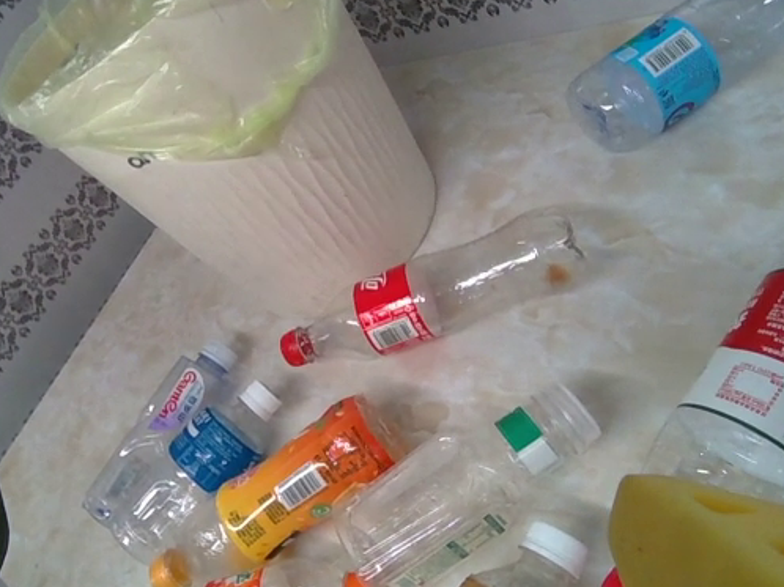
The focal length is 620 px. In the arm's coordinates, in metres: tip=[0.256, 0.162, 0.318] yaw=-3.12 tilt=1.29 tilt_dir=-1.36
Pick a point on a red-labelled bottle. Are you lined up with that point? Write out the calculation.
Red-labelled bottle: pixel (762, 392)
Going straight down, the gripper lands: below the picture
Gap right in the picture ≈ 0.097 m
Gap up in the picture ≈ 0.120 m
Picture right, in the arm's axes = (cos(yaw), sin(yaw)) = (cos(-3.12), sin(-3.12)) = (-1.000, -0.022)
Picture up, in the arm's axes = (-sin(yaw), cos(yaw)) = (0.022, -1.000)
Move = gap right × picture right + gap up × picture up = 0.097 × (-1.000, -0.022) + 0.120 × (0.022, -1.000) = (-0.094, -0.122) m
Target = tip + move = (0.256, 0.162) + (-0.094, -0.122) = (0.162, 0.040) m
Length of the move = √((-0.094)² + (-0.122)²) = 0.154 m
Lined up (within 0.02 m)? 0.154 ≥ 0.02, so no
